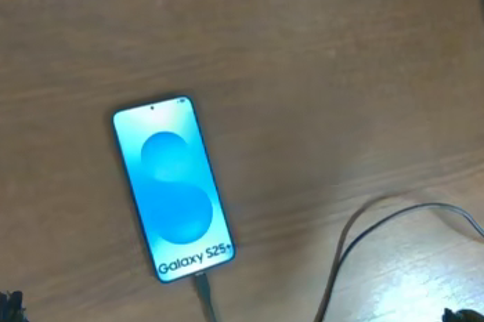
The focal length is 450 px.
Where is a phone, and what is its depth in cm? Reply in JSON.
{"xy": [183, 220], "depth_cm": 40.5}
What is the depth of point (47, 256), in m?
0.375
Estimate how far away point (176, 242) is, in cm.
40.2
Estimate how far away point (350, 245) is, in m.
0.463
